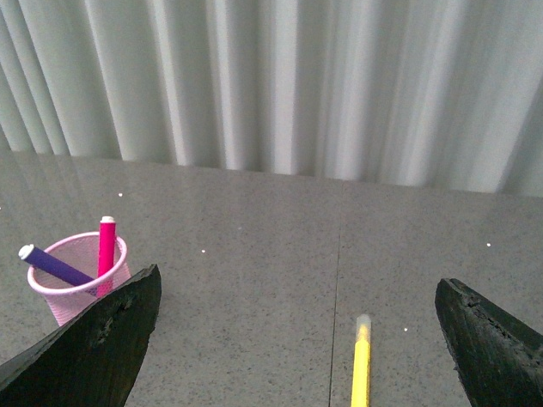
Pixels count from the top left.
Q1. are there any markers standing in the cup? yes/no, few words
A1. Yes, two of them.

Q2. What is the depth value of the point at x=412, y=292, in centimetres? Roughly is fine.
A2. 41 centimetres

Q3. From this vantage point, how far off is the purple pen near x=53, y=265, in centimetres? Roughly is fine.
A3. 31 centimetres

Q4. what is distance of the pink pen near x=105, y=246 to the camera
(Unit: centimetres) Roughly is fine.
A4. 33 centimetres

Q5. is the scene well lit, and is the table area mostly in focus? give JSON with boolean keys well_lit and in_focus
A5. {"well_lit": true, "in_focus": true}

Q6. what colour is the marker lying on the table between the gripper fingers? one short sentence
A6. It's yellow.

